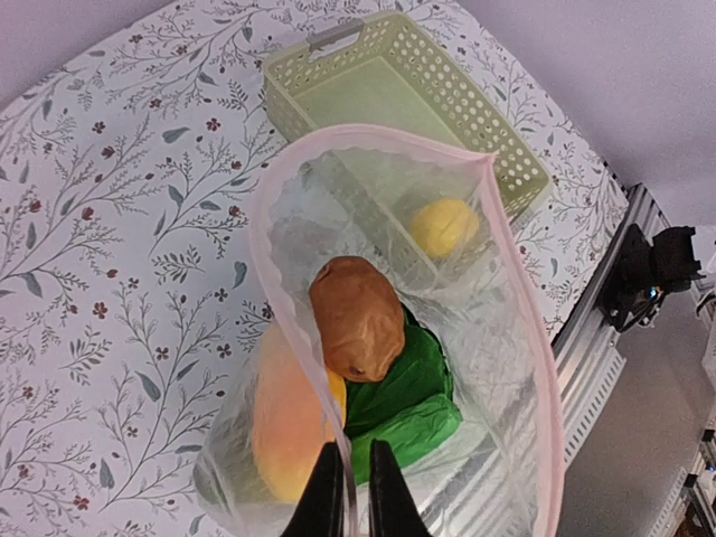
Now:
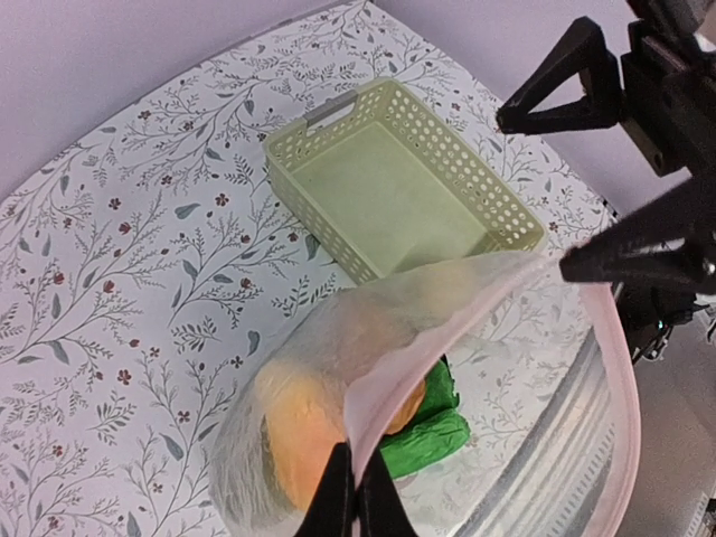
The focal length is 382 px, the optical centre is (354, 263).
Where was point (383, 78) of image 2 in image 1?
[390, 12]
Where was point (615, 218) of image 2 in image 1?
[615, 181]
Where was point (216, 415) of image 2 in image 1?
[197, 352]
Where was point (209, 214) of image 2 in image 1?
[199, 138]
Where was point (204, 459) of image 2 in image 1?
[182, 400]
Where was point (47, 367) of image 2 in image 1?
[19, 301]
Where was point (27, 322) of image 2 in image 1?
[1, 254]
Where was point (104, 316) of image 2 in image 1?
[81, 244]
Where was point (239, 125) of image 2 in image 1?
[236, 51]
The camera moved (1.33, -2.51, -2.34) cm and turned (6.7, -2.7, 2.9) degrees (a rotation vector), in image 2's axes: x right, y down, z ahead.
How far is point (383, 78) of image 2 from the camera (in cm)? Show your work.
Match in image 1: (390, 12)
Lens distortion: too large to triangulate
Depth by eye ≈ 45.2 cm
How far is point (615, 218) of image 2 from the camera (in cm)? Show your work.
Match in image 1: (615, 181)
Lens distortion: too large to triangulate
Depth by eye ≈ 59.4 cm
